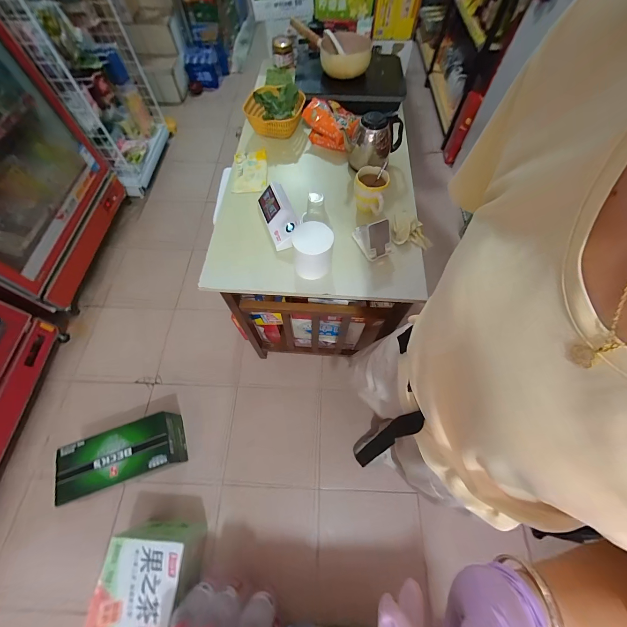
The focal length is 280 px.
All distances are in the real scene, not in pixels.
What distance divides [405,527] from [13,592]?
1601 millimetres

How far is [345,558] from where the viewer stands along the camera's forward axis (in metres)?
1.081

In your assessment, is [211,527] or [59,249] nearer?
[211,527]

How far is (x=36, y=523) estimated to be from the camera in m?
1.203

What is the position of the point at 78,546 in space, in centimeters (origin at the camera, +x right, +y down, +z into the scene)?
(-106.5, 105.4, 125.1)

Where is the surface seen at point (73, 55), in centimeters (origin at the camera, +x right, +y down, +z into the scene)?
(-129.2, -139.0, 148.8)

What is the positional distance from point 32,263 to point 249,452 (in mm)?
1408

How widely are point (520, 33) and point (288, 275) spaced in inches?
74.97

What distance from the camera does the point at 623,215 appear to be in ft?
0.527

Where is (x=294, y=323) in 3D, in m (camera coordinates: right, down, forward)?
(-0.076, 0.038, 1.085)

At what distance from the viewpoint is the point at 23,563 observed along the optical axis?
1.153 meters

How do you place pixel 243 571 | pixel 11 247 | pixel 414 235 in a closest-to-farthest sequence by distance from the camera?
pixel 414 235, pixel 243 571, pixel 11 247

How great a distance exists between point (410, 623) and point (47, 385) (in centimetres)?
185.4

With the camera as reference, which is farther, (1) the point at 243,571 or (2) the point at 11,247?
(2) the point at 11,247

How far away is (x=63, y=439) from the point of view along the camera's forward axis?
1.318 metres

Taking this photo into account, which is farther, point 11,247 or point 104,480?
point 11,247

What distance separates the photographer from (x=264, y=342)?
1.280 m

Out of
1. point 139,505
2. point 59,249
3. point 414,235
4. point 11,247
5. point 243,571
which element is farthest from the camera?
point 59,249

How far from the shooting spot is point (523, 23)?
4.739 feet

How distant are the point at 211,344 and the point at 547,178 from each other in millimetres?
1568

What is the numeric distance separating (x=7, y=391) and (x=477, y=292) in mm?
1867

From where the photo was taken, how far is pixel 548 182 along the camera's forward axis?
0.667 feet

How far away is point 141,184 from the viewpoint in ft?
6.077
